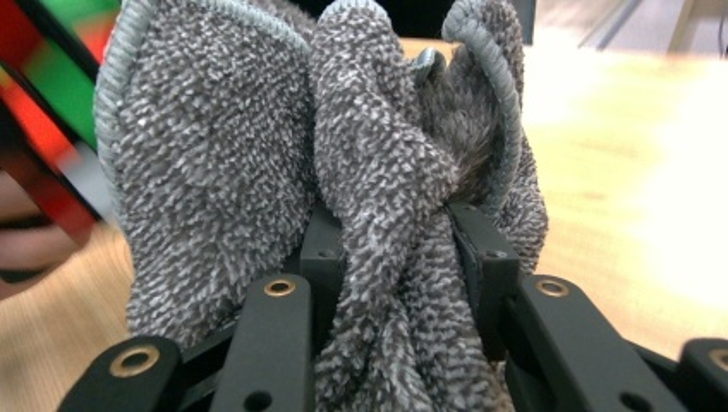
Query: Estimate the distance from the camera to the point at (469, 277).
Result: 0.078 metres.
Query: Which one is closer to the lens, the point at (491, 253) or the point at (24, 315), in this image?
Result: The point at (491, 253).
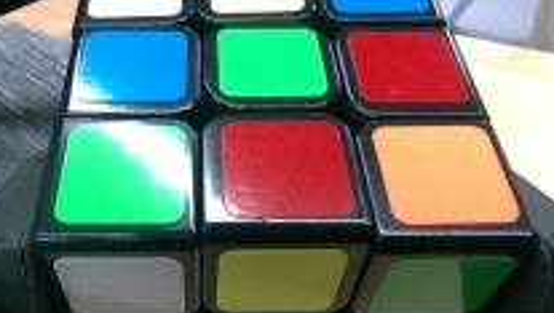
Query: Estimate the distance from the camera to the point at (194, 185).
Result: 0.071 metres.
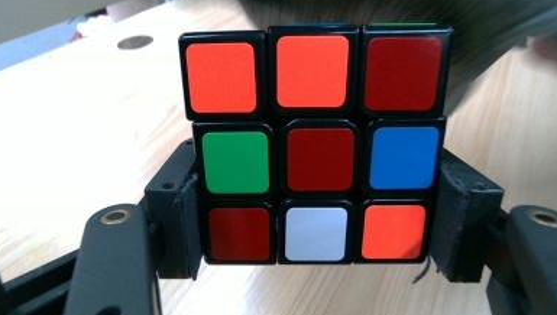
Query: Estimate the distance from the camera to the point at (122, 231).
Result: 0.065 metres.
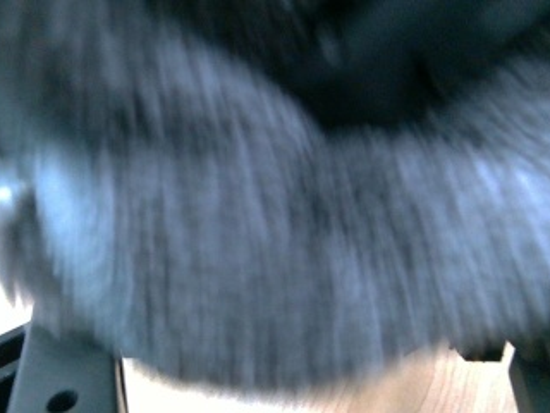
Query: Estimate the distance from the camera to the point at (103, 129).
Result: 0.063 metres.
